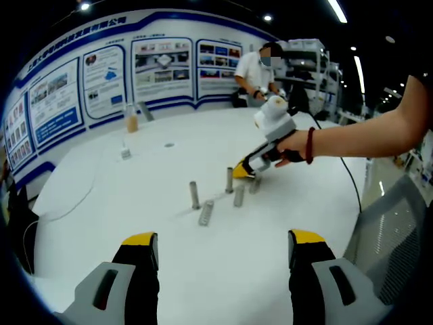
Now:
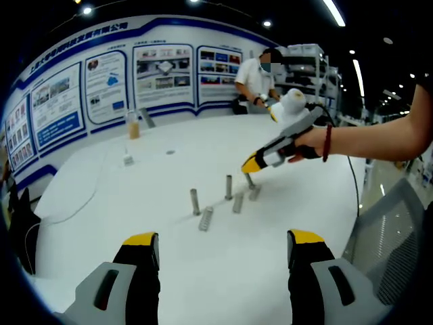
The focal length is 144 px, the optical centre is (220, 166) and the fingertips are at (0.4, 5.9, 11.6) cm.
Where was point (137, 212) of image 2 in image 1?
[135, 207]
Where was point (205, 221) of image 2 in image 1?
[205, 215]
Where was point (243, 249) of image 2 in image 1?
[244, 245]
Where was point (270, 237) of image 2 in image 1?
[270, 233]
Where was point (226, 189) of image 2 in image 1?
[227, 181]
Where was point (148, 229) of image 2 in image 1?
[146, 225]
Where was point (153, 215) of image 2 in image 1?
[151, 211]
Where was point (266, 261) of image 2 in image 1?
[267, 258]
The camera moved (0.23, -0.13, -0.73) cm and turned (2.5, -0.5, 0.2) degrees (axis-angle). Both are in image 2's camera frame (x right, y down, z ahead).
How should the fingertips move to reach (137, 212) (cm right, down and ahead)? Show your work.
Same point in image 1: (135, 207)
Lens distortion: too large to triangulate
Depth by eye ≈ 26.4 cm
Right of the camera ≈ -18.1 cm
Down from the camera ≈ 10.1 cm
From the fingertips = (right, down, depth) - fingertips = (-18.1, 10.1, 26.4) - (0.4, 5.9, 11.6) = (-18.5, 4.2, 14.8) cm
Is that point where the fingertips would close? no
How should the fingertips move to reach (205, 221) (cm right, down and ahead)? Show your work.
Same point in image 1: (205, 215)
Lens distortion: small
With the camera's turn undone = (205, 215) rotated by (-2.5, 0.5, -0.2) degrees = (206, 222)
Disparity in x = 206 - 205 = 1 px, too small to triangulate
Depth by eye ≈ 25.3 cm
Right of the camera ≈ -2.7 cm
Down from the camera ≈ 10.3 cm
From the fingertips = (right, down, depth) - fingertips = (-2.7, 10.3, 25.3) - (0.4, 5.9, 11.6) = (-3.1, 4.4, 13.7) cm
Is that point where the fingertips would close? no
